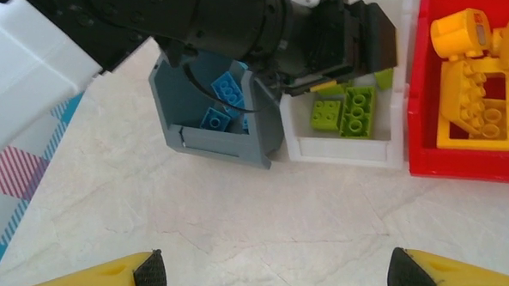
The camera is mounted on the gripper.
Is the claim 'the lime green lego brick located at (357, 118) is not on the right side of the photo' correct? -> No
If you stood in front of the camera facing into its lens, which hand would be on the side of the small green lego located at (384, 79): right or left? -> Left
